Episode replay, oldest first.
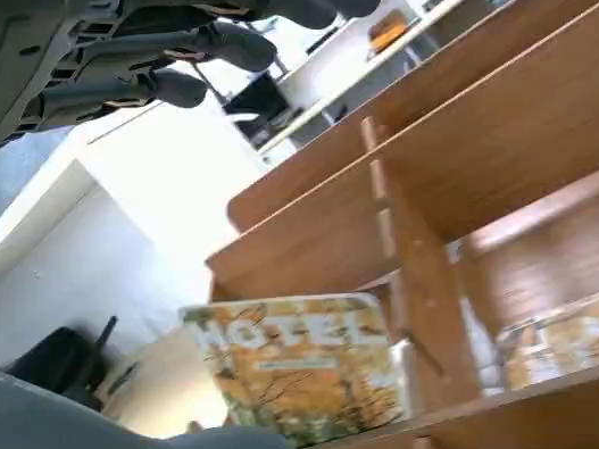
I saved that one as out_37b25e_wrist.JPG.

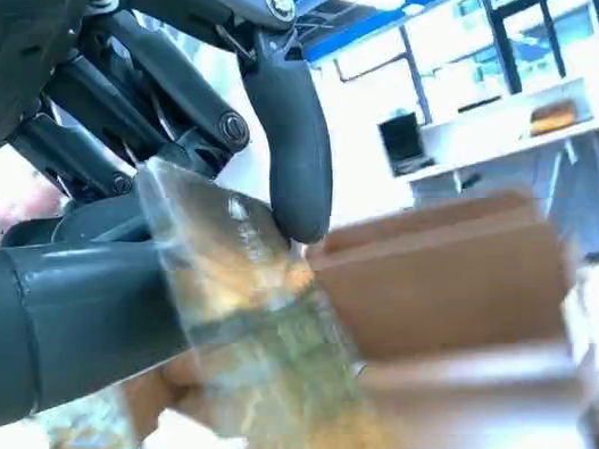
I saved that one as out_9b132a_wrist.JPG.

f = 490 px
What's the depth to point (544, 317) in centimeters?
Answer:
21.8 centimeters
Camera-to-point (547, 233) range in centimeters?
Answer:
20.8 centimeters
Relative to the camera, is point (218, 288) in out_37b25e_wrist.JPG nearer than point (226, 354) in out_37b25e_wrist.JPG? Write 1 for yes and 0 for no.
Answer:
0
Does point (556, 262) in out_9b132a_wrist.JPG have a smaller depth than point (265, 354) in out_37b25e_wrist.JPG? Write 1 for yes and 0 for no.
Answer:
0
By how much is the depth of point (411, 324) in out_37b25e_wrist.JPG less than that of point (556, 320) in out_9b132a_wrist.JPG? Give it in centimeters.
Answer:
7.4 centimeters
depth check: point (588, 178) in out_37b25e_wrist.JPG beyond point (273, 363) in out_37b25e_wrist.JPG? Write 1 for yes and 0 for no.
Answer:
1
